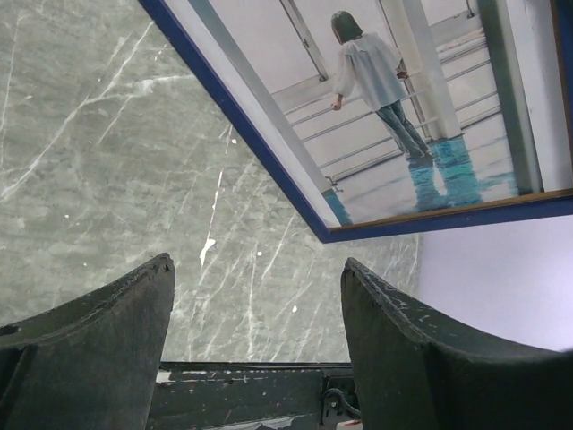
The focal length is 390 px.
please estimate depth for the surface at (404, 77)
36.9 cm

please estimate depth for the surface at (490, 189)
43.2 cm

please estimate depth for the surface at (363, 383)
11.2 cm

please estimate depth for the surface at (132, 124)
36.2 cm

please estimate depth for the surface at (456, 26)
32.3 cm

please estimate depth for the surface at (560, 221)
77.5 cm

